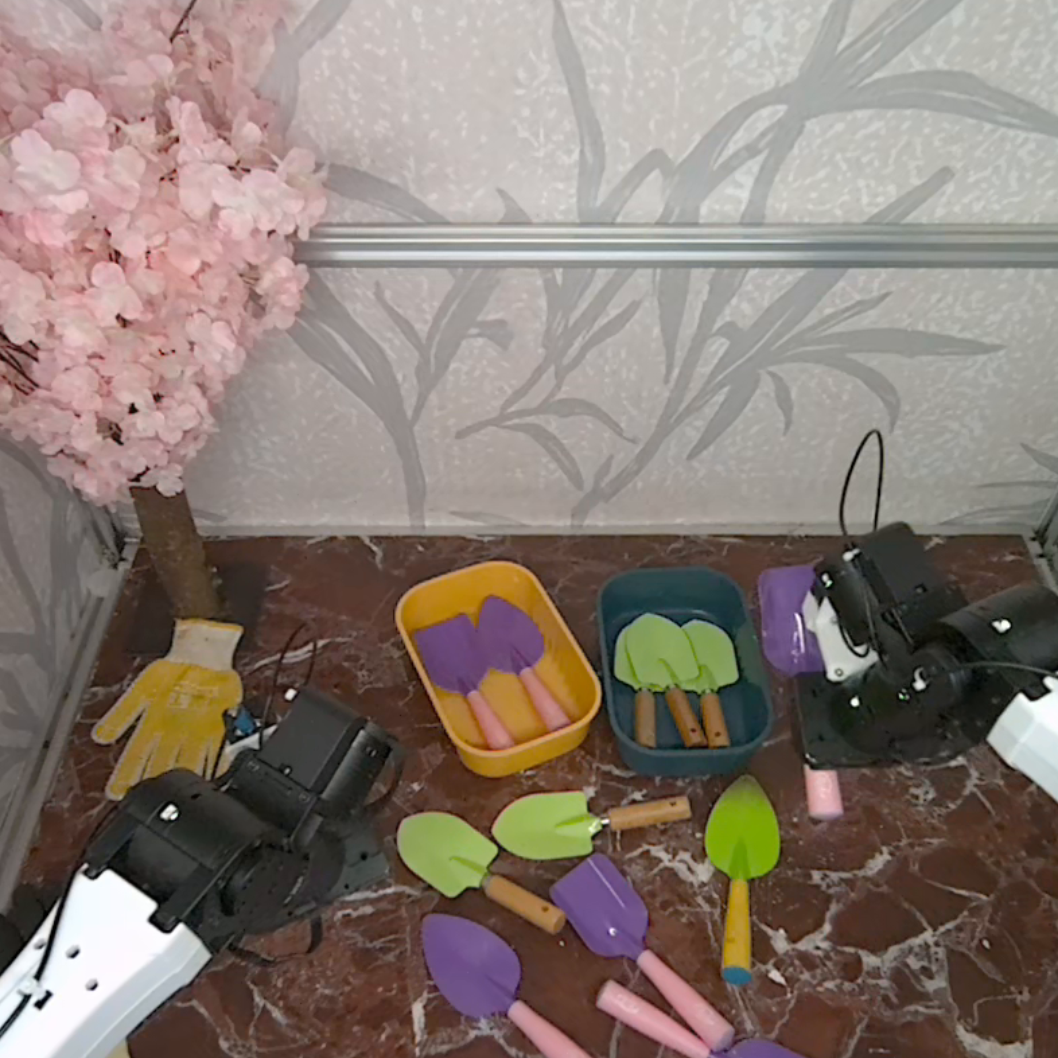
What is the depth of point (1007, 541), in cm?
121.4
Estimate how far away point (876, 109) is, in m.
0.89
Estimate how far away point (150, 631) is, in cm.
113.6
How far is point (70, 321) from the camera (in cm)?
76.0
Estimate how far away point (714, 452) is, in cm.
119.4
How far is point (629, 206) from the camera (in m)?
0.96
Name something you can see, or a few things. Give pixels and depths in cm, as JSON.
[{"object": "green square shovel wooden handle", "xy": [634, 660], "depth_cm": 109.5}, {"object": "green shovel", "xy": [638, 649], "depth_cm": 110.8}, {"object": "pink cherry blossom tree", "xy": [80, 217], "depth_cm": 67.1}, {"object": "green trowel yellow handle", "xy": [743, 831], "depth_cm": 96.8}, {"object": "dark teal storage box", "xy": [687, 596], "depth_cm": 115.6}, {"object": "yellow storage box", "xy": [494, 669], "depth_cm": 109.2}]
